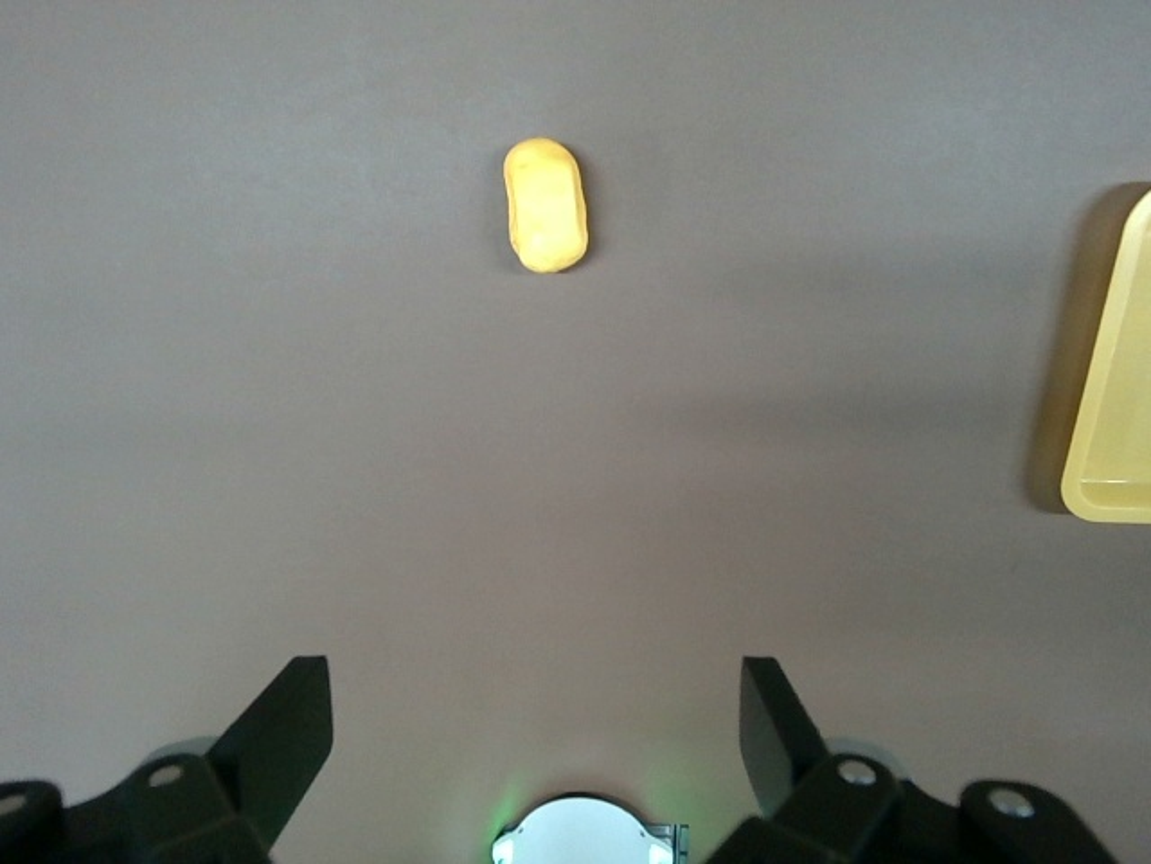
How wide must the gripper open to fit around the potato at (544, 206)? approx. 5.4 centimeters
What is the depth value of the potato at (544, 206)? approx. 47.1 centimeters
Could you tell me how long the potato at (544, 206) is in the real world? approx. 9.0 centimeters
